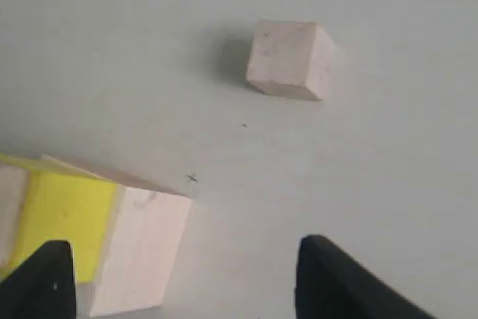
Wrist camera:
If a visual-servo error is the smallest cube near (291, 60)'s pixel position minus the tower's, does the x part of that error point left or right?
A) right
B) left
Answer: A
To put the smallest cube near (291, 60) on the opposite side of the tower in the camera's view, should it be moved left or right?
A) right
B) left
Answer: B
